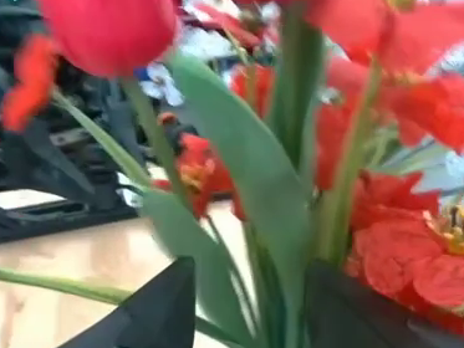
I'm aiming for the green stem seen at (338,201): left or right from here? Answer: Right
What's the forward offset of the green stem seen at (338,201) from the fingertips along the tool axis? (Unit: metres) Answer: Roughly 0.006 m
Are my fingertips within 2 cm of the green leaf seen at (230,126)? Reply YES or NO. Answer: NO
